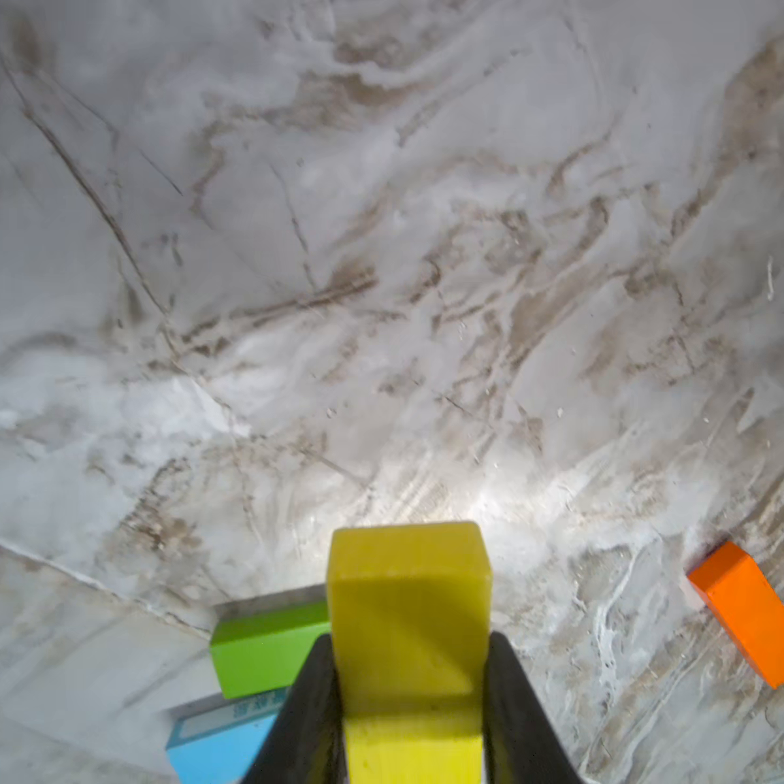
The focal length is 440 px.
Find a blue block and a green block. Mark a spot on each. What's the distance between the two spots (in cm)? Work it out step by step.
Blue block: pixel (218, 739), depth ≈ 20.2 cm
Green block: pixel (261, 646), depth ≈ 19.2 cm
Offset across the image ≈ 5.1 cm
Depth offset = 20.2 - 19.2 = 1.0 cm
Straight-line distance = √(offset across the image² + depth offset²) = √(5.1² + 1.0²) = 5.2 cm
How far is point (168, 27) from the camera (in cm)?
14.5
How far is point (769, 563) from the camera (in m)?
0.24
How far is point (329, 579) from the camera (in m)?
0.08
